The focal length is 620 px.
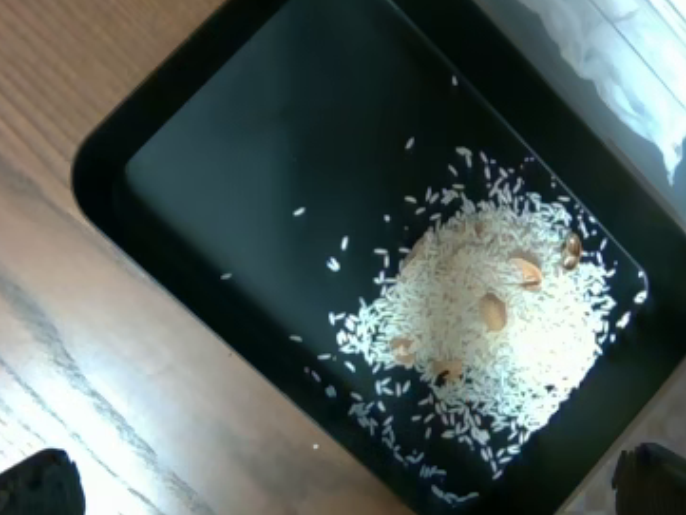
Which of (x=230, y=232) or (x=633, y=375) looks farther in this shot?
(x=633, y=375)

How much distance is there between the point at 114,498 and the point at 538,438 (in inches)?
8.58

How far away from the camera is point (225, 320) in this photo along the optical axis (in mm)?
300

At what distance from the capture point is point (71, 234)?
287 millimetres

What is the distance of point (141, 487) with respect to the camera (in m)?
0.296

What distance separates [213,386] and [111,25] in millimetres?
178

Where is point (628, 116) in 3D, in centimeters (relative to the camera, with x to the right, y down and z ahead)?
(14.2, -7.0, 30.6)

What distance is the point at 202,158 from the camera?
0.298 m

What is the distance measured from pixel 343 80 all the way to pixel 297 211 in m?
0.070

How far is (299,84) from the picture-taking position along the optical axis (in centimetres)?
30.6

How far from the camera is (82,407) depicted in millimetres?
290

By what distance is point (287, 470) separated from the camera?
30.9 cm

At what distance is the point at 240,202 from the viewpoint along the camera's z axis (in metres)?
0.301

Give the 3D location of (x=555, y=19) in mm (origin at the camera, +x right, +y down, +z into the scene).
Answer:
(99, -110, 286)

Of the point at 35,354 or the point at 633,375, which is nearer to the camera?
the point at 35,354

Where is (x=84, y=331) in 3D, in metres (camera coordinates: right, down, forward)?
(-0.122, 0.035, 0.290)

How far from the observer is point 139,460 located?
29.6 centimetres

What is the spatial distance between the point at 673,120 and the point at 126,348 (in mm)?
286

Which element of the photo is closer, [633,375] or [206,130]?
[206,130]

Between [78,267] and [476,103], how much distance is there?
0.213 m

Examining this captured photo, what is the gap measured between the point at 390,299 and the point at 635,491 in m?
0.227
